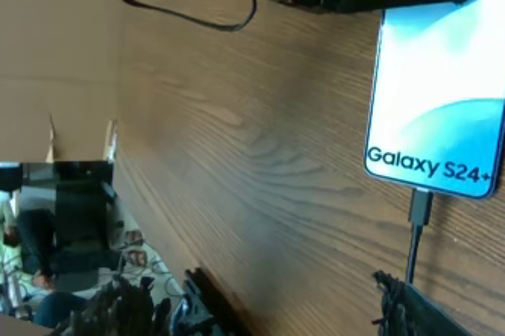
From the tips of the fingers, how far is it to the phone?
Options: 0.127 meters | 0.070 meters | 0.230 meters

0.230 meters

